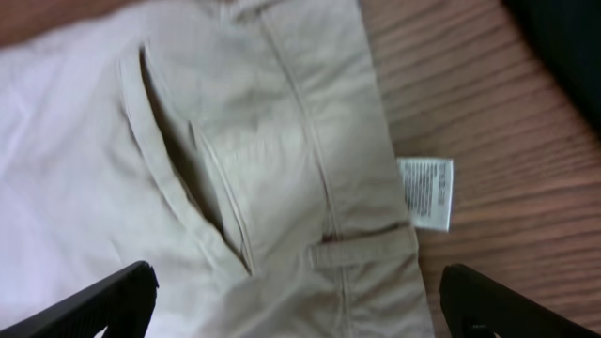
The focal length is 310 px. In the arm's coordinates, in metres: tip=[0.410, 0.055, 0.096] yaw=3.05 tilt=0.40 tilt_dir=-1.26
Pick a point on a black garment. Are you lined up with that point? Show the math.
Black garment: pixel (560, 23)
Where the gripper would land: (324, 211)
Error right in the picture ≈ 0.124 m
Error up in the picture ≈ 0.107 m
Picture right, in the arm's axes = (cos(yaw), sin(yaw)) = (cos(3.05), sin(3.05)) = (-0.996, 0.091)
Picture up, in the arm's axes = (-sin(yaw), cos(yaw)) = (-0.091, -0.996)
Move = error right × picture right + error up × picture up = 0.124 × (-0.996, 0.091) + 0.107 × (-0.091, -0.996) = (-0.133, -0.095) m
Goal = tip + move = (0.410, 0.055) + (-0.133, -0.095) = (0.277, -0.040) m
Distance to move = √((-0.133)² + (-0.095)²) = 0.163 m
Lined up (within 0.02 m)? 0.163 ≥ 0.02, so no
